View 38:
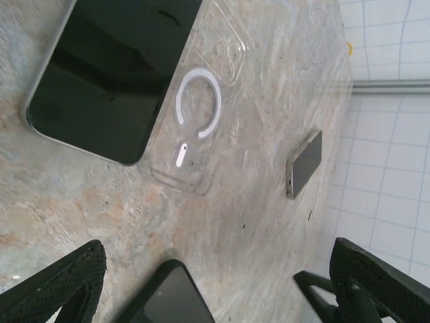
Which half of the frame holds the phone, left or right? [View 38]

right

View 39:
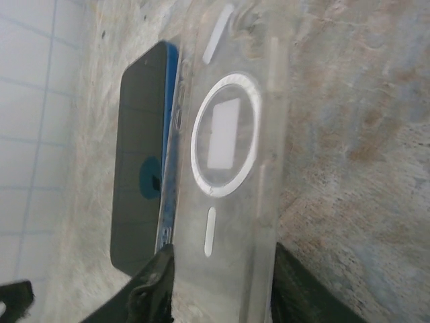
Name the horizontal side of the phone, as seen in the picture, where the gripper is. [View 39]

right

